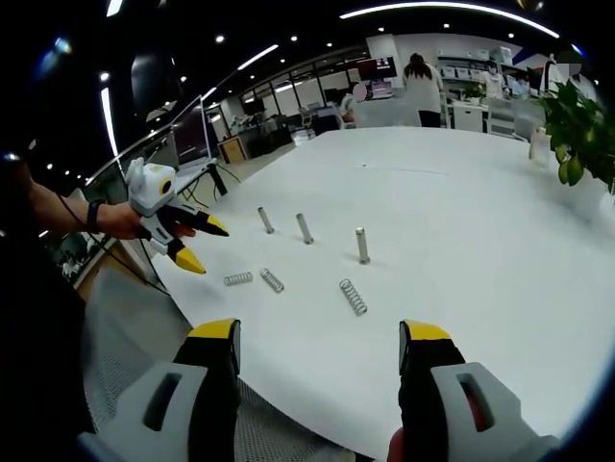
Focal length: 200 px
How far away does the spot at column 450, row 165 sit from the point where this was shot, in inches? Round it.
18
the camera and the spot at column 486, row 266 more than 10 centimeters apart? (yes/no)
Yes
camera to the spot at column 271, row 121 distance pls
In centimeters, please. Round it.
474
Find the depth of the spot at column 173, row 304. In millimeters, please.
336
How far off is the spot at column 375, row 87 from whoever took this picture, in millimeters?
2704
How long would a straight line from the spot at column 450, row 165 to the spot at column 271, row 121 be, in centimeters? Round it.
537
